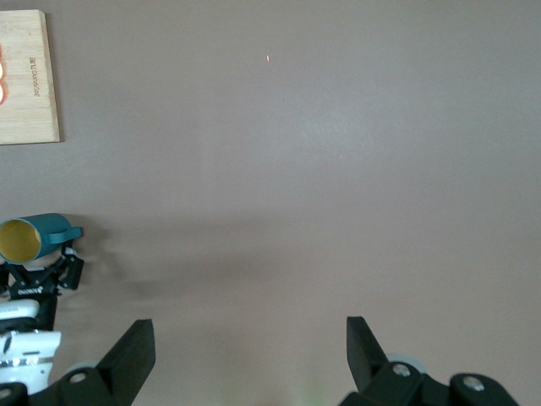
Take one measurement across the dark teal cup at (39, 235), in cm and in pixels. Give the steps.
True size ≈ 7.7 cm
Endpoints: (36, 214), (43, 255)
Apparent size = sqrt((43 - 36)^2 + (255 - 214)^2) = 42 px
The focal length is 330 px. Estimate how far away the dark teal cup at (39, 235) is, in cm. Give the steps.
Distance = focal length * true size / apparent size = 330 * 7.7 / 42 = 60.5 cm
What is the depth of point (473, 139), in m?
0.62
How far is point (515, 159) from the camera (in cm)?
62.1
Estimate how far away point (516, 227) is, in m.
0.64
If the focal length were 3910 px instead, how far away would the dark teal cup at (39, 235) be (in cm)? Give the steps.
Distance = focal length * true size / apparent size = 3910 * 7.7 / 42 = 716.8 cm
